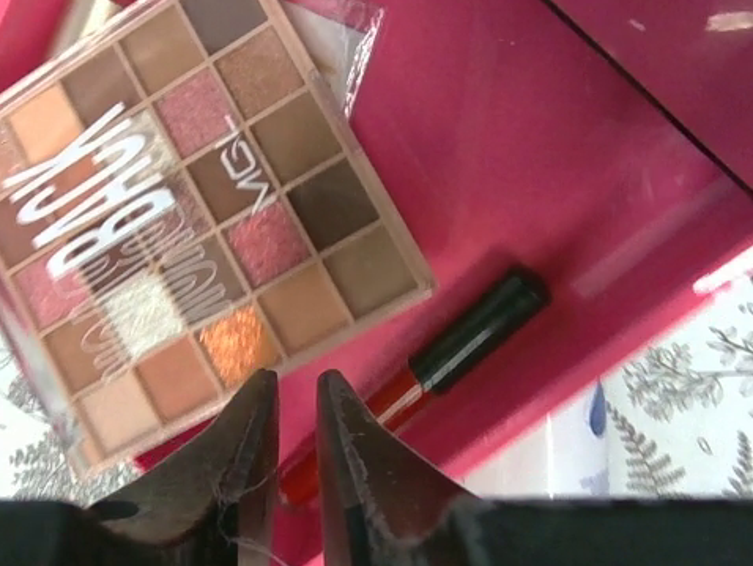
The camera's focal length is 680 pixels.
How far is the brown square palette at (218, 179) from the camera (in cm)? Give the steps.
Physical span ~ 10.1 cm
Edge pixels: (7, 300), (337, 113)
Span in pixels = sqrt((337 - 7)**2 + (300 - 113)**2) = 379 px
Distance = focal length * physical span / span in pixels = 680 * 10.1 / 379 = 18.1 cm
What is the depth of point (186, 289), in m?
0.174
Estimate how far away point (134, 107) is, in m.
0.176
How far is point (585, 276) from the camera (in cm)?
16.0
